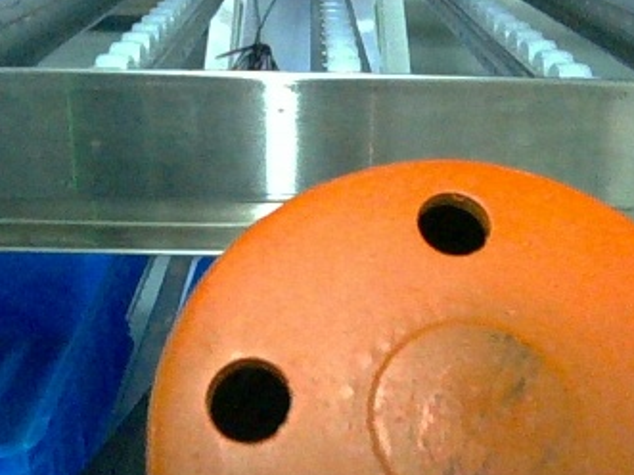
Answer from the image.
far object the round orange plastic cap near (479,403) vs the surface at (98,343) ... The surface at (98,343)
